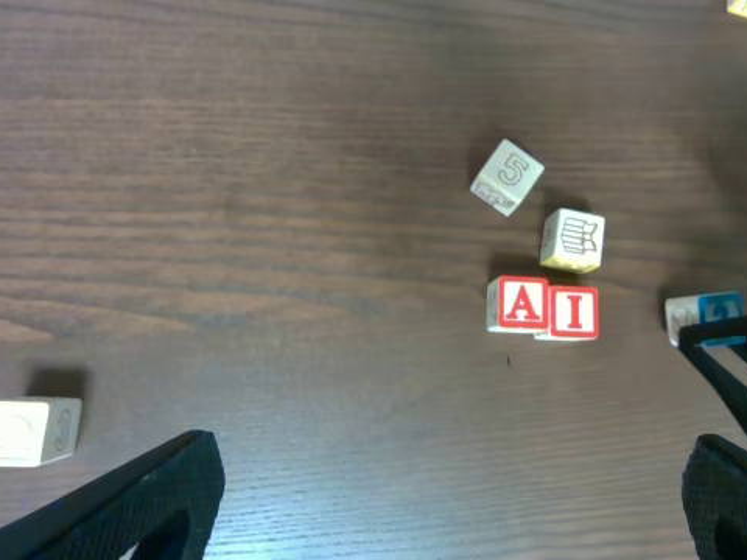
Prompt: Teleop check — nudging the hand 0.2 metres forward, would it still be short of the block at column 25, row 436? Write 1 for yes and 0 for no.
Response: 0

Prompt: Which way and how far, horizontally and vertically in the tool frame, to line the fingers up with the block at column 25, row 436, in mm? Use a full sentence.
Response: In the tool frame, pointing the fingers straight at the block at column 25, row 436 calls for a shift of 202 millimetres to the left and 99 millimetres down.

